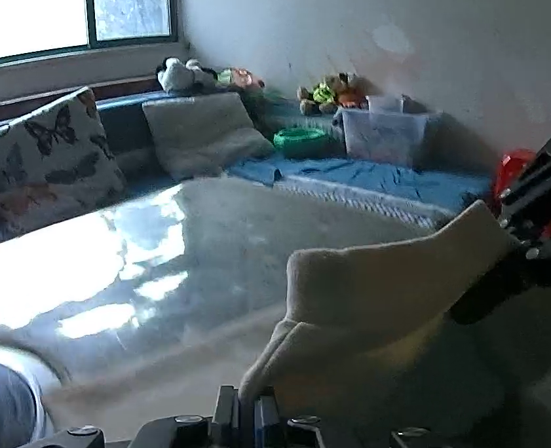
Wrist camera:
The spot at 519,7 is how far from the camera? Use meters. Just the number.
1.816
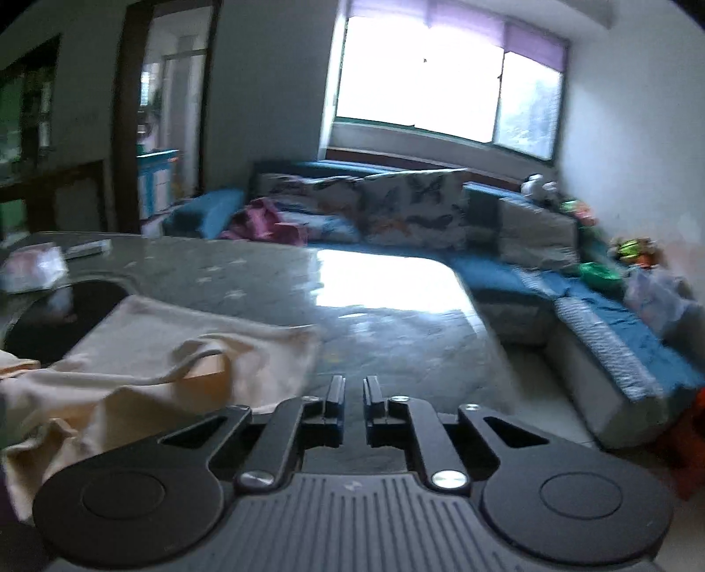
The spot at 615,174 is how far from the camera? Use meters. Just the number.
1.670
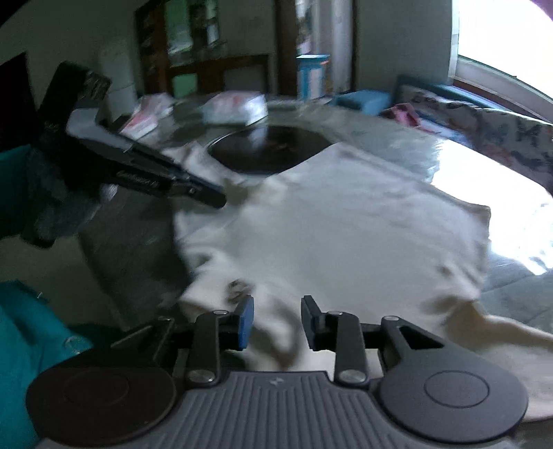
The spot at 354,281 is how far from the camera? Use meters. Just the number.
0.209
